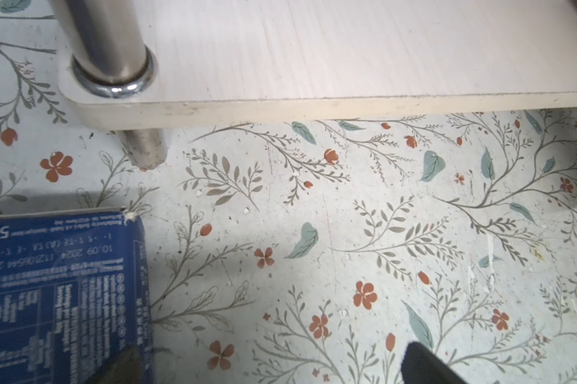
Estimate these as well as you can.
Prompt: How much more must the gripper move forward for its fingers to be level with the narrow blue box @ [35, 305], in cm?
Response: 1.2 centimeters

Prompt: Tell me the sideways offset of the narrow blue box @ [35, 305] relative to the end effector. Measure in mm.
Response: 90 millimeters to the left

